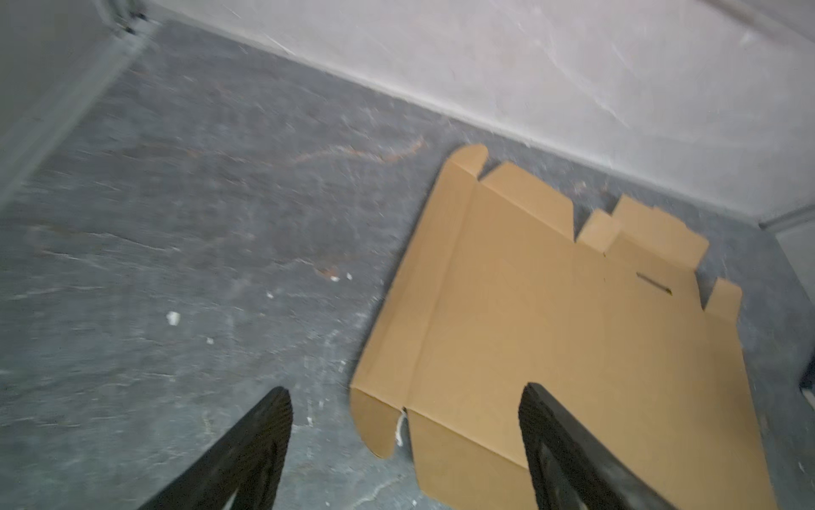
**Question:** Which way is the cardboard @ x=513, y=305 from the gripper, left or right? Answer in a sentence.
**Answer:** To reach the cardboard @ x=513, y=305, the hand has to go right.

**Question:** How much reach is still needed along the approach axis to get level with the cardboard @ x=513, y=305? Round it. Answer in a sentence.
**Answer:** Looking down the gripper's axis, the fingertips are behind the cardboard @ x=513, y=305 by 20 cm.

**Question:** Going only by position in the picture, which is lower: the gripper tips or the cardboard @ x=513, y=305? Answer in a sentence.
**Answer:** In the picture, the gripper tips appear lower than the cardboard @ x=513, y=305.

